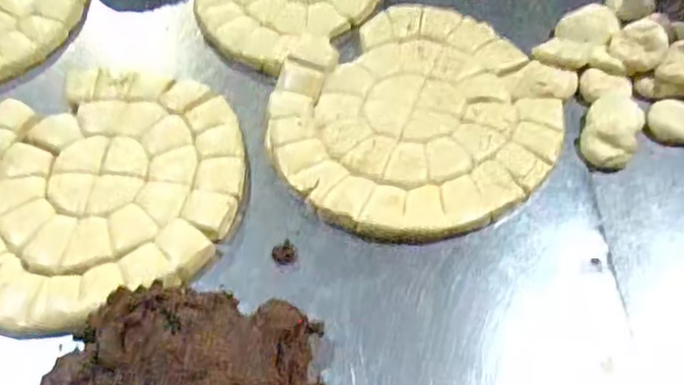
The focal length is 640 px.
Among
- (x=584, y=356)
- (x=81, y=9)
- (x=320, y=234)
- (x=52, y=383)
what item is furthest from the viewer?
(x=81, y=9)

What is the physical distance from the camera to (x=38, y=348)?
0.624m

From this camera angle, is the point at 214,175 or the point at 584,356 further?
the point at 214,175

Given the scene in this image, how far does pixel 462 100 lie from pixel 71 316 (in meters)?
0.493

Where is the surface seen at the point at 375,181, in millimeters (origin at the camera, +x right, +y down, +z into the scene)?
(38, -12, 710)

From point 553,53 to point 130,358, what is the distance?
1.987ft

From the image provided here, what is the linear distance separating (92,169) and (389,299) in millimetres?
369

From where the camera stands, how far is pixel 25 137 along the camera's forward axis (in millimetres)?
766

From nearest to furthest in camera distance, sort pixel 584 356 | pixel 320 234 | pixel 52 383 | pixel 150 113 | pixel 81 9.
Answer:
1. pixel 52 383
2. pixel 584 356
3. pixel 320 234
4. pixel 150 113
5. pixel 81 9

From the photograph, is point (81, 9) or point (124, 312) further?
point (81, 9)

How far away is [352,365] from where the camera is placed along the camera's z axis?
61.2 centimetres

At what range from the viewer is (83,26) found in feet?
2.933

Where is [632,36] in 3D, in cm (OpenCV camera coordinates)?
(36.3, -19.5, 79.8)

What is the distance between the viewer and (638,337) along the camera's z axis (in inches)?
25.00

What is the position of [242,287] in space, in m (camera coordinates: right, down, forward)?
(-0.102, 0.097, 0.657)

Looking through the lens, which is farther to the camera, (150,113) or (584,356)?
(150,113)

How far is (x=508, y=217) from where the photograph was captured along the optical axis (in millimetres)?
701

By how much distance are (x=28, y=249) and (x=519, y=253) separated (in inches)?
20.26

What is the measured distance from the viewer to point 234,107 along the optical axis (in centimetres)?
79.6

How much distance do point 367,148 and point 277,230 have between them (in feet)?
0.456

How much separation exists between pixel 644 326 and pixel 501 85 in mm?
325

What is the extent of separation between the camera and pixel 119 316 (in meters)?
0.568

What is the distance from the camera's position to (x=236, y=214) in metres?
0.710
